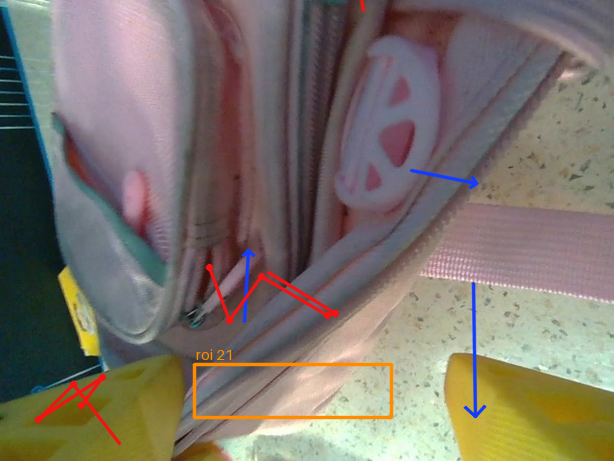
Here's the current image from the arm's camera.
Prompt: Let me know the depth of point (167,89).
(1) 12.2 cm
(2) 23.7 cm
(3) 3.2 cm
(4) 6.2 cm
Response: 1

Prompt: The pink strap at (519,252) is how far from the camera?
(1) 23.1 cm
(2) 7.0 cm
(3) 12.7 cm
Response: 3

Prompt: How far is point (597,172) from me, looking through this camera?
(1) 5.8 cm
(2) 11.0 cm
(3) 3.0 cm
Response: 2

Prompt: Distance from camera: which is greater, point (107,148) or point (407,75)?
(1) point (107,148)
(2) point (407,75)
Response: 1

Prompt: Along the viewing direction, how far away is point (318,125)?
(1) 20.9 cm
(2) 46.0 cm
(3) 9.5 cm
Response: 3

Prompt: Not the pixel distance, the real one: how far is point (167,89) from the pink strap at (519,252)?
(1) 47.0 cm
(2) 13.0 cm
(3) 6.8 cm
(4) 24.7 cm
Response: 2

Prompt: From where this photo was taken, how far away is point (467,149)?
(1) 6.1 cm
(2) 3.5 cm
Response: 1

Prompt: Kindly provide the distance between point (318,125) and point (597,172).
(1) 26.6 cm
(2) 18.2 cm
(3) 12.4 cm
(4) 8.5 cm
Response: 4

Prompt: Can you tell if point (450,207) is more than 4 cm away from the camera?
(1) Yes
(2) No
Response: 1

